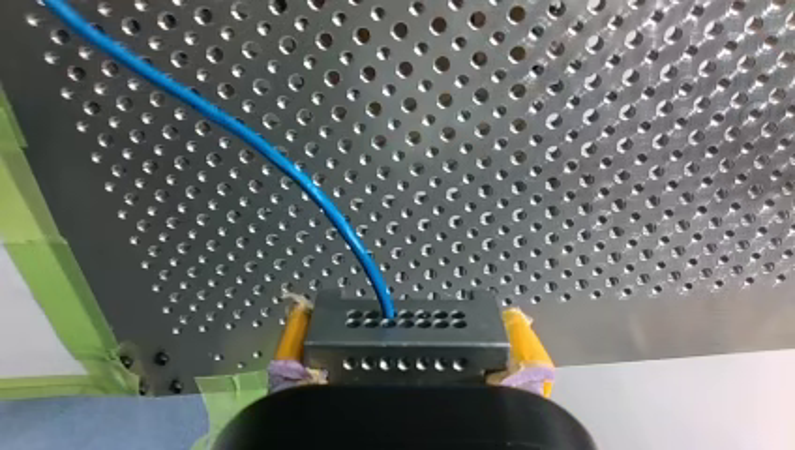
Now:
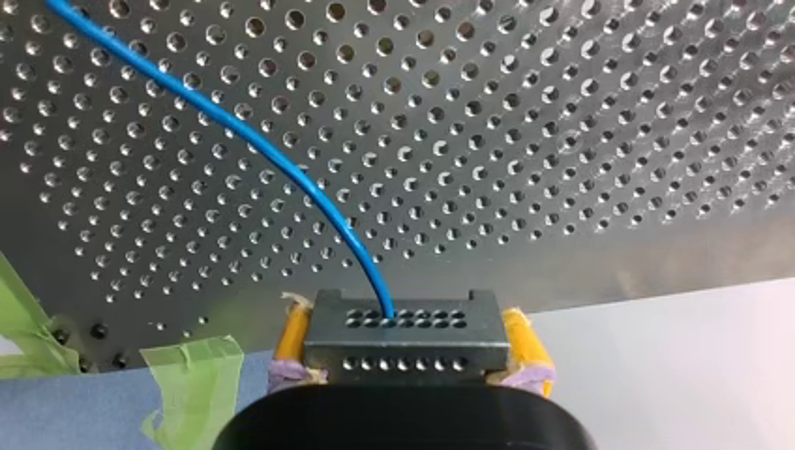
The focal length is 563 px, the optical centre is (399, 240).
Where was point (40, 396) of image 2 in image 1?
[92, 413]
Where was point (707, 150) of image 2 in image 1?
[723, 234]
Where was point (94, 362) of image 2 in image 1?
[152, 386]
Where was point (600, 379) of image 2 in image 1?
[616, 431]
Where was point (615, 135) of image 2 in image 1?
[642, 216]
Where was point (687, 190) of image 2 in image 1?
[703, 266]
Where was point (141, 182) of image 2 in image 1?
[220, 231]
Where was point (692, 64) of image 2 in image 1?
[713, 161]
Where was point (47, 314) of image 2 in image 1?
[117, 340]
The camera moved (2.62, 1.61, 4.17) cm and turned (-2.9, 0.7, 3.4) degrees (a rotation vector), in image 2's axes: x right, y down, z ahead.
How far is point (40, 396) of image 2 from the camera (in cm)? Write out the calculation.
Same point in image 1: (92, 413)
Lens distortion: small
Corrected for the turn = (92, 413) rotated by (2.9, -0.7, -3.4) degrees = (98, 401)
Shift in x = 98 - 40 = 58 px
Pixels from centre = 98 - 399 = -301 px
Depth = (focal length * move right - pixels from centre * move ahead) / shift = (563 * 2.62 - (-301) * 4.17) / 58 = (1475.06 - (-1255.17)) / 58 = 2730.23 / 58 = 47.1 cm
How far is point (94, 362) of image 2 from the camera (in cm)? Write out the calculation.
Same point in image 1: (152, 386)
Lens distortion: small
Corrected for the turn = (152, 386) rotated by (2.9, -0.7, -3.4) degrees = (155, 371)
Shift in x = 155 - 94 = 61 px
Pixels from centre = 155 - 399 = -244 px
Depth = (focal length * move right - pixels from centre * move ahead) / shift = (563 * 2.62 - (-244) * 4.17) / 61 = (1475.06 - (-1017.48)) / 61 = 2492.54 / 61 = 40.9 cm
